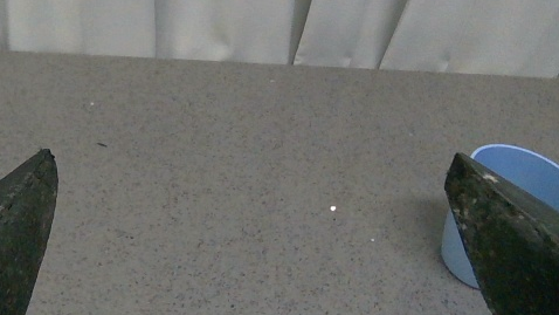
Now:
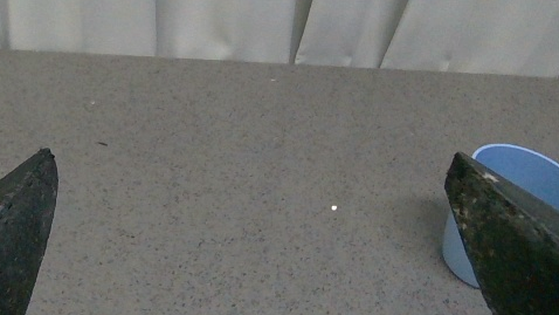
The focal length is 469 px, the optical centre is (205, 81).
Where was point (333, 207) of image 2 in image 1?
[332, 208]
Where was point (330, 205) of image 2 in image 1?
[329, 206]
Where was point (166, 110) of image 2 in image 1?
[165, 111]
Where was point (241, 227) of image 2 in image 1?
[240, 228]
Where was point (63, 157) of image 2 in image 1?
[63, 158]
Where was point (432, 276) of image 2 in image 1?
[430, 277]
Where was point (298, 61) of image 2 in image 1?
[297, 62]
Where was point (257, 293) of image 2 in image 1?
[256, 293]
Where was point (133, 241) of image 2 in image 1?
[133, 242]
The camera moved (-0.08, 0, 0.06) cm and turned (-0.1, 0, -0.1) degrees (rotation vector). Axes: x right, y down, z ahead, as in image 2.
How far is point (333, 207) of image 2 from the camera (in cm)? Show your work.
Match in image 1: (332, 208)
Lens distortion: small
Without the rotation = (332, 208) rotated by (0.1, 0, 0.1) degrees = (332, 207)
Parallax in x = 332 − 333 = -1 px, too small to triangulate
Depth ≈ 45.0 cm
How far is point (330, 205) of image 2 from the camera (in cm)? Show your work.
Match in image 1: (329, 206)
Lens distortion: small
Without the rotation = (329, 206) rotated by (0.1, 0, 0.1) degrees = (329, 205)
Parallax in x = 329 − 330 = -1 px, too small to triangulate
Depth ≈ 45.3 cm
